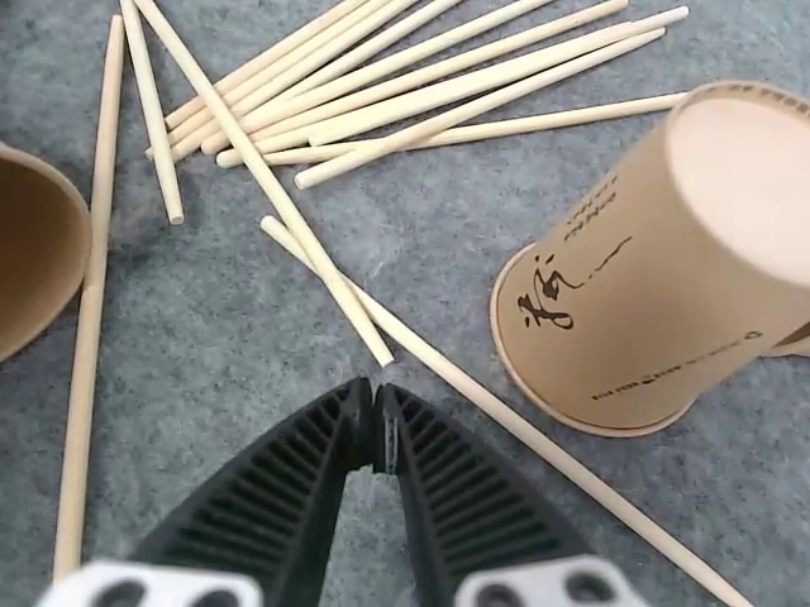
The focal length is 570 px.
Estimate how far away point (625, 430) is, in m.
0.174
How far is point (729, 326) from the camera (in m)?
0.118
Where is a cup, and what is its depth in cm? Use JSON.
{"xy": [671, 278], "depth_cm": 11.7}
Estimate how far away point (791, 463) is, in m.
0.183
